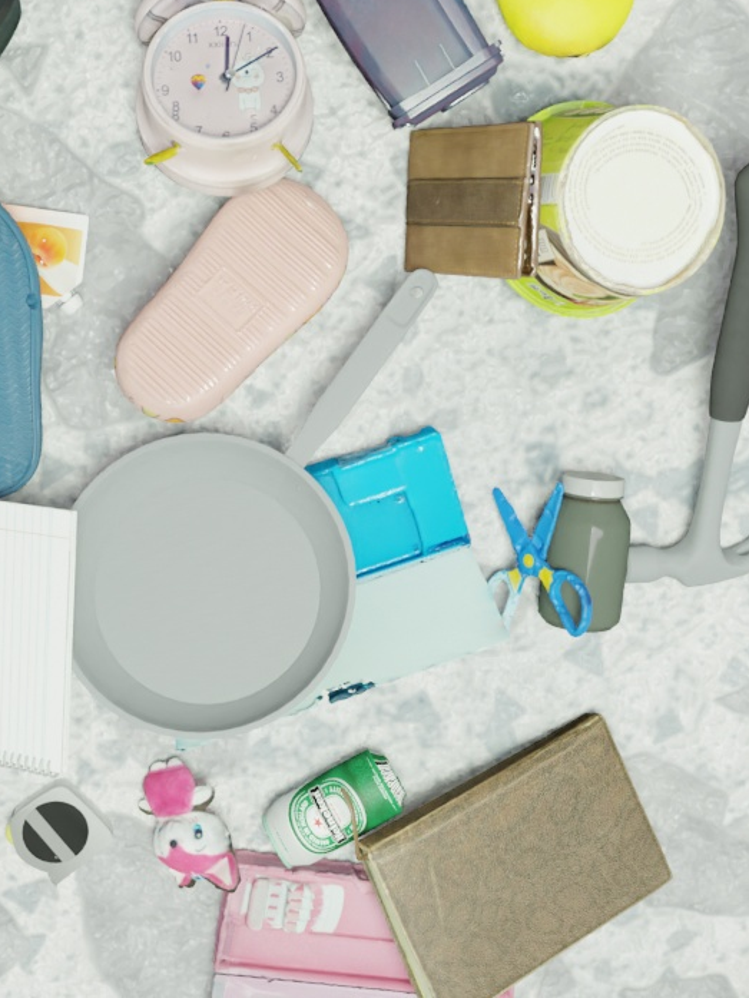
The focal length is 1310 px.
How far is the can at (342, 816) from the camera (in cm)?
96.0
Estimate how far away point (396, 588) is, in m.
0.887
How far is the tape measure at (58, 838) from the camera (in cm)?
96.5
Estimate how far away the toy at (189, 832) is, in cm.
95.3
